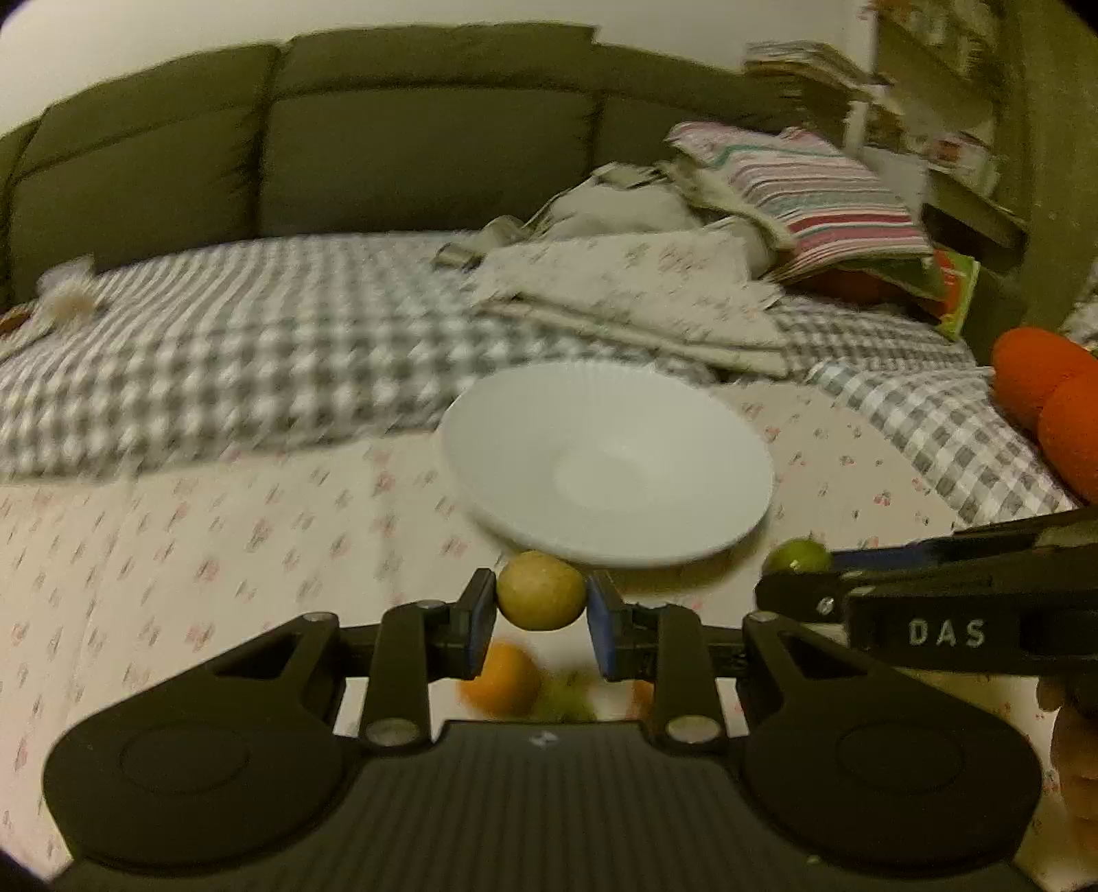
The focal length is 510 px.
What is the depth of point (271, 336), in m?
0.359
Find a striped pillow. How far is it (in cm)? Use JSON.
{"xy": [817, 193], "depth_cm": 54.9}
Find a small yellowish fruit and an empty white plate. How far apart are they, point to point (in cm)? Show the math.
Small yellowish fruit: at (541, 592), depth ≈ 14.2 cm
Empty white plate: at (611, 460), depth ≈ 36.1 cm
Offset in the image plane ≈ 6.2 cm
Depth offset = 36.1 − 14.2 = 21.9 cm
Total distance = √(offset in the image plane² + depth offset²) = √(6.2² + 21.9²) = 22.8 cm
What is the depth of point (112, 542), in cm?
25.1
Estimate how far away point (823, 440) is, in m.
0.376
